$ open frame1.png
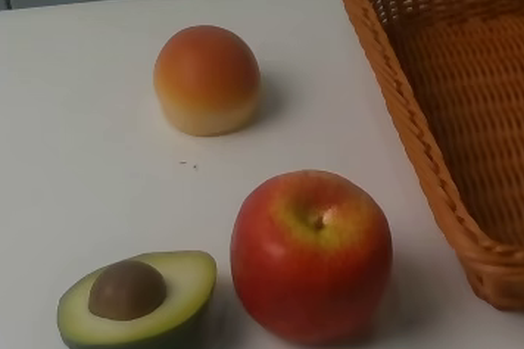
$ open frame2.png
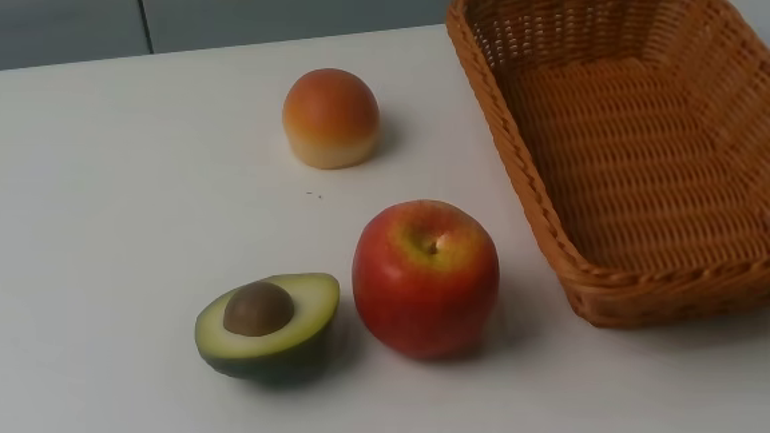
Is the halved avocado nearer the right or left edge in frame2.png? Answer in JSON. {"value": "left"}
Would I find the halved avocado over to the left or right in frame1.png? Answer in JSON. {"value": "left"}
